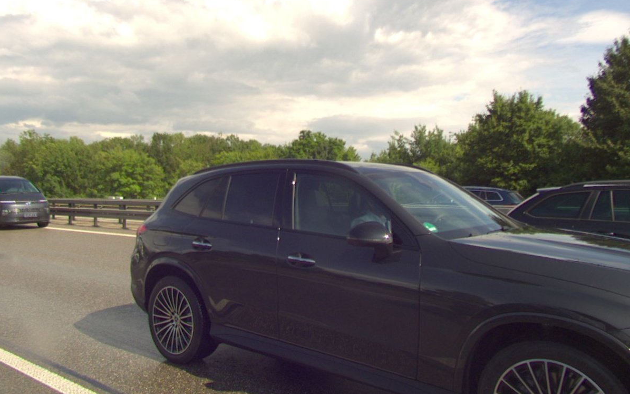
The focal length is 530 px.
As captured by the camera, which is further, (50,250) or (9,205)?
(9,205)

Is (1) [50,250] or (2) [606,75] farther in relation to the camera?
(2) [606,75]

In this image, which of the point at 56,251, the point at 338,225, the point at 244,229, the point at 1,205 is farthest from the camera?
the point at 1,205

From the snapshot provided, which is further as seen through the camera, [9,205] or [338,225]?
[9,205]

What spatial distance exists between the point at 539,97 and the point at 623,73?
4898mm

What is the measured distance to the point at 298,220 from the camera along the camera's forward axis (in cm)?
442

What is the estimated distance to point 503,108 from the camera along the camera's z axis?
1410 inches

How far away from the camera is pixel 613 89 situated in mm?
32010

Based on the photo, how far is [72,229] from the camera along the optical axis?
19.3 m

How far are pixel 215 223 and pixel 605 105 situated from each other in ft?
118

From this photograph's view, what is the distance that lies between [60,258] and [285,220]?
8337mm

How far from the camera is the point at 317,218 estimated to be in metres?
4.70

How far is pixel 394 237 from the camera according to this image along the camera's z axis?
191 inches

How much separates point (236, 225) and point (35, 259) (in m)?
7.87

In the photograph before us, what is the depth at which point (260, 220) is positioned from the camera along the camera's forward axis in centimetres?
396

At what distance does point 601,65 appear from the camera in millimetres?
36372

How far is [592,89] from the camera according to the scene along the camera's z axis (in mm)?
37477

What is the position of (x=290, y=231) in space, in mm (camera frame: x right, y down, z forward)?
(-214, 272, 4347)

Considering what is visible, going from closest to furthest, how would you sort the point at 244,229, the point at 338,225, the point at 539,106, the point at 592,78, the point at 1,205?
the point at 244,229 → the point at 338,225 → the point at 1,205 → the point at 539,106 → the point at 592,78

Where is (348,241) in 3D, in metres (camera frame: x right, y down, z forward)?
(0.28, 0.37, 4.63)

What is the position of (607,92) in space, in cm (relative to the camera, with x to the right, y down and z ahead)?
(1700, -601, 3228)

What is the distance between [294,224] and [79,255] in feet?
28.8

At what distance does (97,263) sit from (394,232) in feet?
23.4
